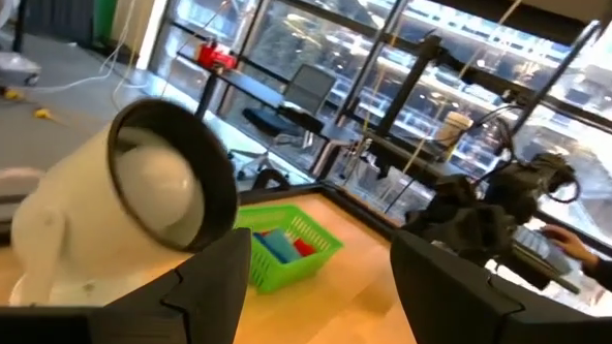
Q: how far are the fingertips from the green basket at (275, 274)? [cm]
Answer: approx 29.0 centimeters
